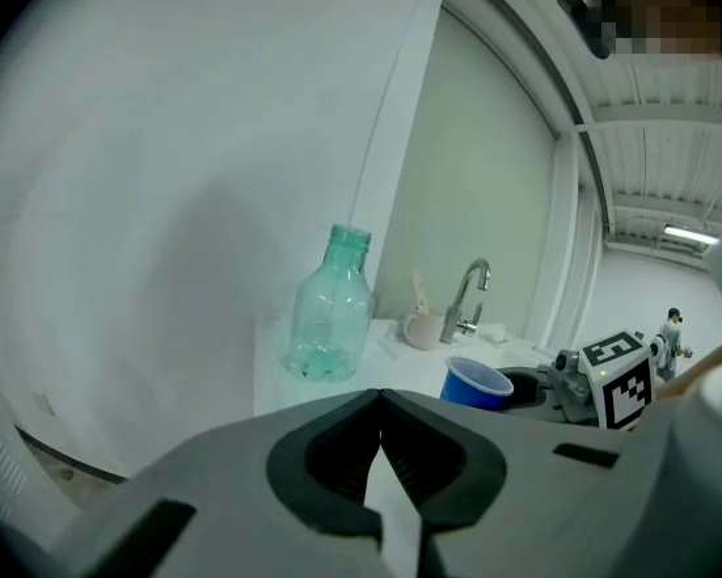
**Tell me if the spot at (463, 212) is farther away than the spot at (248, 404). Answer yes or no.**
yes

**How far is the spot at (402, 118) from the spot at (210, 367)?**
744 mm

**depth from camera for the spot at (427, 313)**
471 mm

**I'm checking: the spot at (288, 222) further than 160 mm from the camera? Answer yes or no.**
yes

**What's the camera's distance to the spot at (402, 118)?**
402 mm

**How far apart, point to point, are the spot at (277, 230) and the spot at (427, 313)?**
390 mm

**Depth reading at the spot at (277, 230)?**
371 mm

**From this vantage point, how far off is the spot at (210, 367)?**
370 mm

